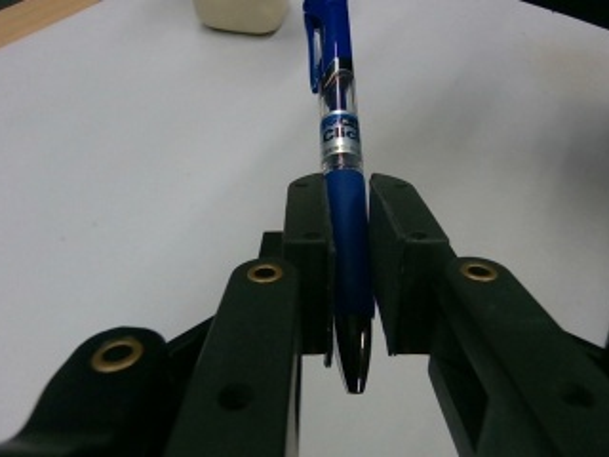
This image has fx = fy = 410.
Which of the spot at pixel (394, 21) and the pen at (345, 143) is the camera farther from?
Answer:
The spot at pixel (394, 21) sits farther back.
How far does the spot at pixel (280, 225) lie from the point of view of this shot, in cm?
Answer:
25.8 cm or so.
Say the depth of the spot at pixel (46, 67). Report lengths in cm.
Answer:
Roughly 34.8 cm from the viewpoint.
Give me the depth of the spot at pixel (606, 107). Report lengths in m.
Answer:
0.323 m.
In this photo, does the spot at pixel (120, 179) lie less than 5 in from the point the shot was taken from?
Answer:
No.
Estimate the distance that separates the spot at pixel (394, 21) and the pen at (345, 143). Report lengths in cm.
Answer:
They're about 35.4 cm apart.
